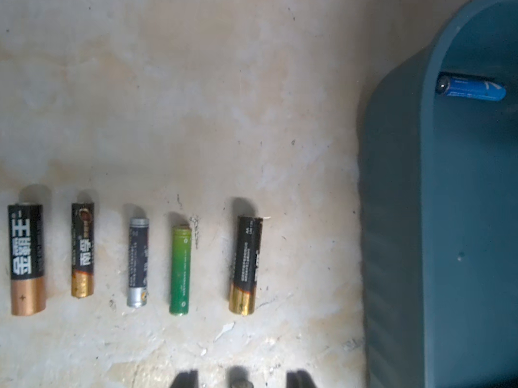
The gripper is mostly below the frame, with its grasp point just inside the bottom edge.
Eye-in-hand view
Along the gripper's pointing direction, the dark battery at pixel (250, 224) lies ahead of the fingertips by 8 cm.
